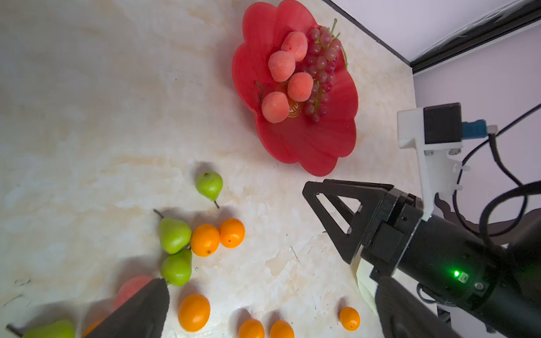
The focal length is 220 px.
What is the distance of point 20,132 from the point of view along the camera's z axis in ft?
0.62

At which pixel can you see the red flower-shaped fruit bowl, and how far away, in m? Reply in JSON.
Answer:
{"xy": [306, 150], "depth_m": 0.363}

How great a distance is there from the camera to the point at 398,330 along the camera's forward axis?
3.18 inches

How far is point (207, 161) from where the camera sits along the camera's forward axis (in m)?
0.28

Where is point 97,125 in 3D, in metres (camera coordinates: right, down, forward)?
(-0.174, -0.041, 0.220)

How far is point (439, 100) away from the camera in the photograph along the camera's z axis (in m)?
0.70

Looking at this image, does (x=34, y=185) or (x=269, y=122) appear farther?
(x=269, y=122)

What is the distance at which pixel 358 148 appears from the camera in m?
0.48

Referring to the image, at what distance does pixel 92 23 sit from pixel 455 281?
398mm

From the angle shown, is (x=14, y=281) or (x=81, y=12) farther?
(x=81, y=12)

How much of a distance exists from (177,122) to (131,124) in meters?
0.05

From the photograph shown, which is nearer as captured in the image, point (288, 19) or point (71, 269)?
point (71, 269)

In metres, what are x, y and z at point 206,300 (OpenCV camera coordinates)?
(-0.070, 0.133, 0.240)

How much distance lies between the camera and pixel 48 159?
0.20m

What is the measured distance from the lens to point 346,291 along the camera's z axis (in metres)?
0.41

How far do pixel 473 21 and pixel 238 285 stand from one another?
0.88 metres

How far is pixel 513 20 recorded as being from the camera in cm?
57.0

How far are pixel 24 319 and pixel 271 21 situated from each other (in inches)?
15.80
